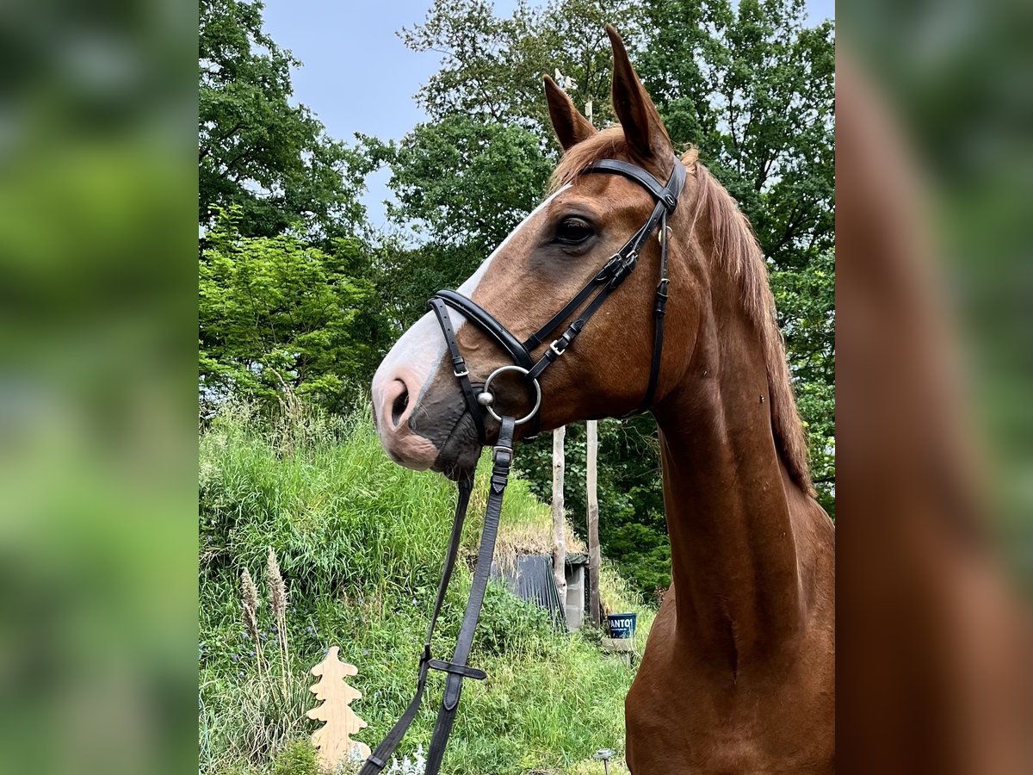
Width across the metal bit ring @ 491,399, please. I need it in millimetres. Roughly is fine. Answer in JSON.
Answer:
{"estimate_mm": 70}
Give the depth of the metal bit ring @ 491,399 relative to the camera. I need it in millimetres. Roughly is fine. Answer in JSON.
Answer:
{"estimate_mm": 1038}
